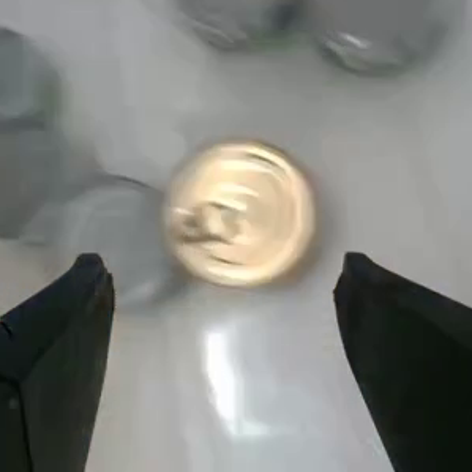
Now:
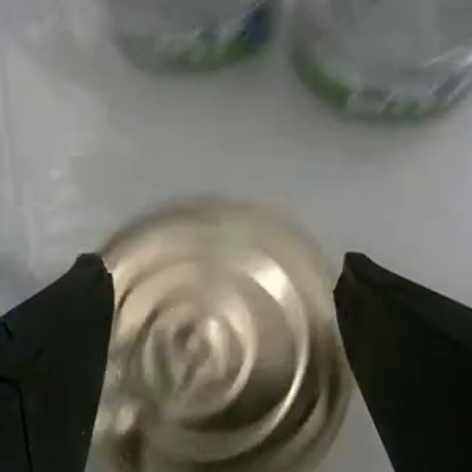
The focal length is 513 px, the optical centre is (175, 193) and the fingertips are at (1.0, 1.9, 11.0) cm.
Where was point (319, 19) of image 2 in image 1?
[326, 5]
